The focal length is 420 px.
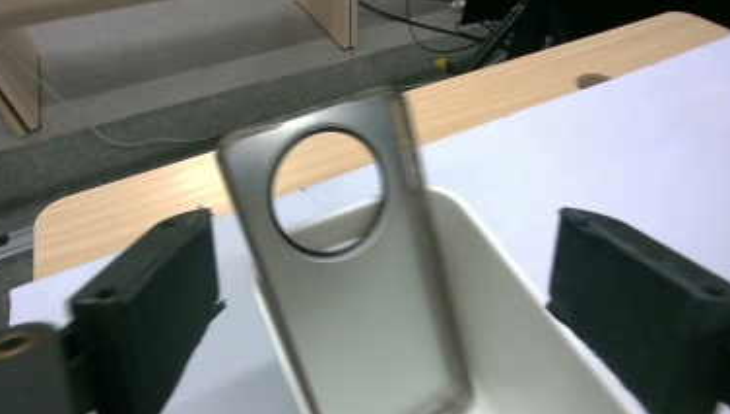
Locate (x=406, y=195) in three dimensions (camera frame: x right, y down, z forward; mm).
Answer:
(18, -5, 184)

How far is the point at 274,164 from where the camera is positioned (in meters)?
0.156

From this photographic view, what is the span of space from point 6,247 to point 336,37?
1.357 metres

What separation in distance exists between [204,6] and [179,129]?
93.4cm

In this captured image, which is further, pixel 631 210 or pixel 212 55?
pixel 212 55

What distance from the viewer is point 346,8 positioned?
1620mm

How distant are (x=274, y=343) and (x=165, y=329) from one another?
0.074 meters

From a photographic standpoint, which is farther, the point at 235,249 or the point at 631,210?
the point at 631,210

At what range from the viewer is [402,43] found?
178.4cm

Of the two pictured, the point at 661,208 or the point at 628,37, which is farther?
the point at 628,37

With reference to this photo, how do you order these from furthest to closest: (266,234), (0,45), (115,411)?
1. (0,45)
2. (266,234)
3. (115,411)

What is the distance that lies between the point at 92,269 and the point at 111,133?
132.6 cm

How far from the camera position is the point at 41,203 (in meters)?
1.181

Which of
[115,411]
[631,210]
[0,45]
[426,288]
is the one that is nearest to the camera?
[115,411]

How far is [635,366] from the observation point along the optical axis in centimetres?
7.4

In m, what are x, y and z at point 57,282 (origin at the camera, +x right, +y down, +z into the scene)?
(-0.200, 0.049, 0.266)

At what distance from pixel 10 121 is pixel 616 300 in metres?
1.741

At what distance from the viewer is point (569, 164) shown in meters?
0.348

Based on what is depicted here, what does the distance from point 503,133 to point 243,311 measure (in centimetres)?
26.1

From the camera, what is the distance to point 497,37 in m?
1.424

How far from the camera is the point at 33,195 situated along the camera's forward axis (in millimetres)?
1198

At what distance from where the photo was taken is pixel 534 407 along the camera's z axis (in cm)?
17.8

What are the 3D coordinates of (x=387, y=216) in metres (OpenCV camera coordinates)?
(0.009, 0.004, 0.183)
